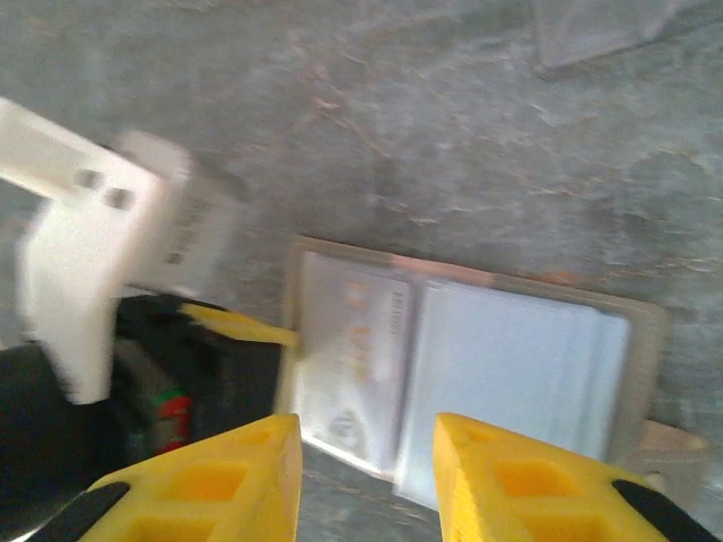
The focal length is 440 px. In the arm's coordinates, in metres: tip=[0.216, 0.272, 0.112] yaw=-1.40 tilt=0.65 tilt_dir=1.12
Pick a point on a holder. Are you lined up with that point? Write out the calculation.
Holder: at (646, 349)
Spot straight below the gripper: (487, 342)
Error right in the image ≈ 0.051 m
Error up in the image ≈ 0.002 m
Image right, in the arm's axes = (cos(yaw), sin(yaw)) = (cos(-1.40), sin(-1.40)) = (0.170, -0.985)
Image up, in the arm's axes = (-sin(yaw), cos(yaw)) = (0.985, 0.170)
Move = error right · image right + error up · image up = 0.051 · (0.170, -0.985) + 0.002 · (0.985, 0.170) = (0.011, -0.050) m
New position = tip + move = (0.216, 0.272) + (0.011, -0.050) = (0.227, 0.222) m
Distance to move = √(0.011² + (-0.050)²) = 0.051 m
Lined up (within 0.02 m)? 0.051 ≥ 0.02, so no
